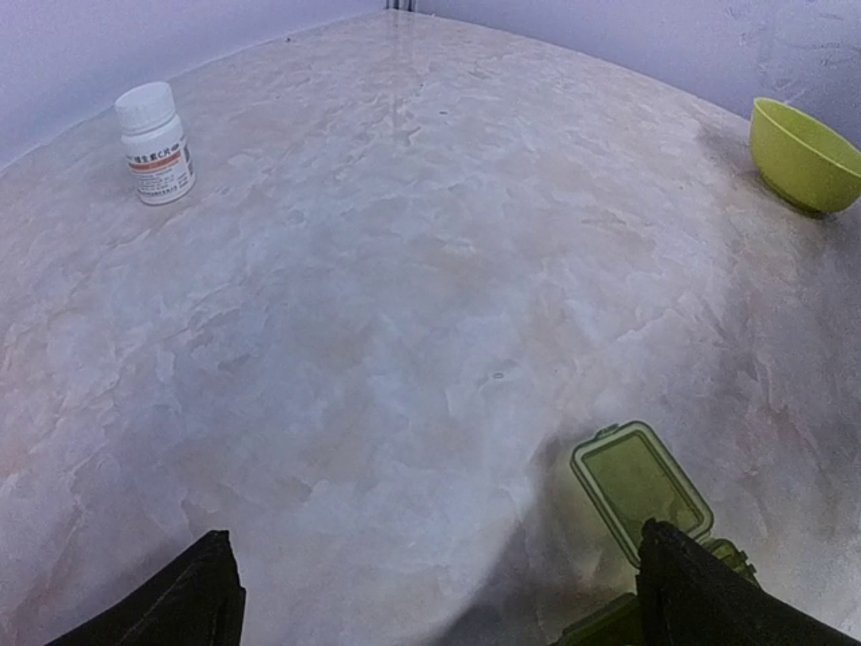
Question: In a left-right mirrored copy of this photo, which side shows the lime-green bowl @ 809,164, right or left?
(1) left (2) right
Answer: (1)

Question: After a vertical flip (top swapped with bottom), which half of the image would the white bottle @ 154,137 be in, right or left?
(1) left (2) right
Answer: (1)

